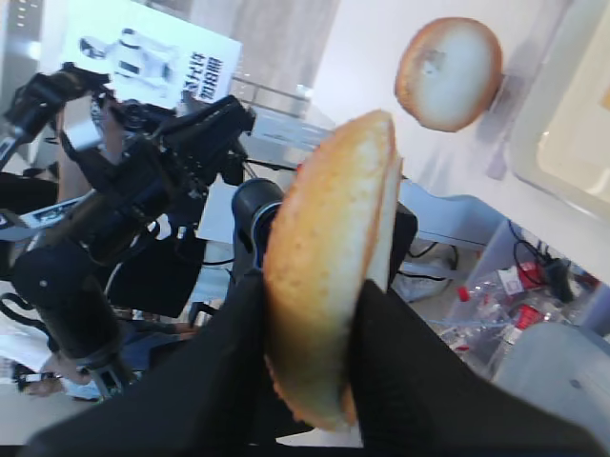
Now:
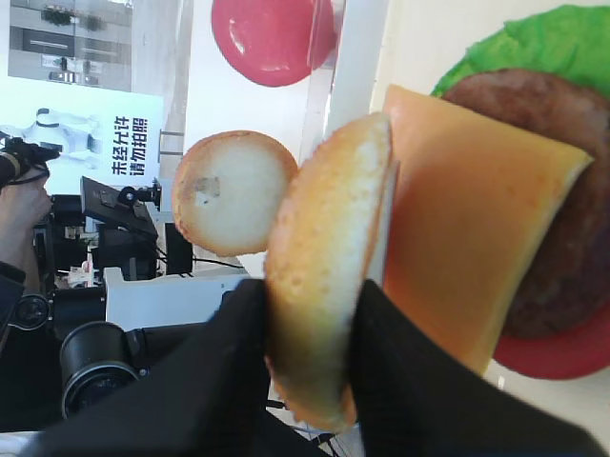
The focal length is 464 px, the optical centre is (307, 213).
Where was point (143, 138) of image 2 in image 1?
[214, 78]
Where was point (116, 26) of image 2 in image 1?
out of view
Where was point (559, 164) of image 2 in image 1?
out of view
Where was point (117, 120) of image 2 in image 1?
[194, 56]
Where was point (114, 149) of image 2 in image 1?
[186, 83]
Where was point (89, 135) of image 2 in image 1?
[165, 64]
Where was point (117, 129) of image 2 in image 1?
[192, 65]
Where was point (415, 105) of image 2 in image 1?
out of view
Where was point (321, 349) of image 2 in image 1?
moved
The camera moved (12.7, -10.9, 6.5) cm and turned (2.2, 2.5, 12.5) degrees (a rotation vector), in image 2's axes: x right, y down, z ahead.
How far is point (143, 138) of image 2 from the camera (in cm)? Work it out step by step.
Same point in image 1: (214, 78)
Lens distortion: small
With the camera's turn undone = (214, 78) rotated by (-2.2, -2.5, -12.5) degrees = (169, 121)
Parallax in x = 169 − 143 = 26 px
Pixels from centre = 169 − 307 = -138 px
Depth = (focal length × move right − pixels from centre × move ahead) ÷ parallax = (464 × 12.7 − (-138) × 6.5) ÷ 26 = (5892.8 − (-897)) ÷ 26 = 6789.8 ÷ 26 = 261.1 cm
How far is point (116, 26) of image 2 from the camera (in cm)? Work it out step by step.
Same point in image 1: out of view, so can't triangulate
Depth by eye ≈ 486.2 cm
